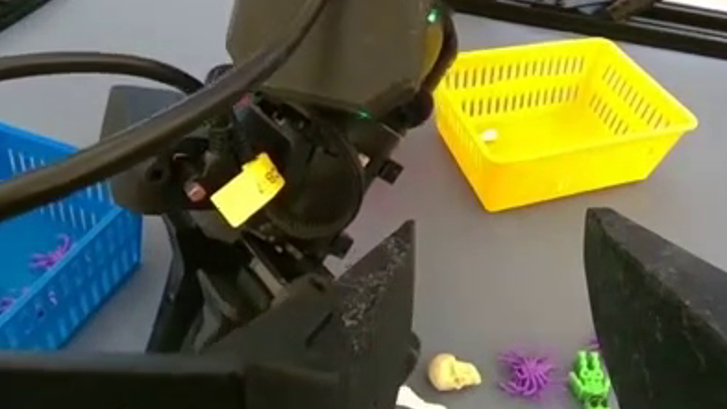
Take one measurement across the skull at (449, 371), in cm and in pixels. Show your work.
Real size: about 2.4 cm
Edge pixels: (428, 371), (478, 371)
Apparent size = 478 - 428 = 50 px
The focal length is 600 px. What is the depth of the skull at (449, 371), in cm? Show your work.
Depth = focal length * real size / apparent size = 600 * 2.4 / 50 = 28.8 cm
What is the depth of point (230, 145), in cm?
17.9
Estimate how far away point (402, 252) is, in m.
0.09
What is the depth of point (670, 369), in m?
0.07
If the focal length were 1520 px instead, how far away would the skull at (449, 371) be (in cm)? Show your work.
Depth = focal length * real size / apparent size = 1520 * 2.4 / 50 = 73.0 cm
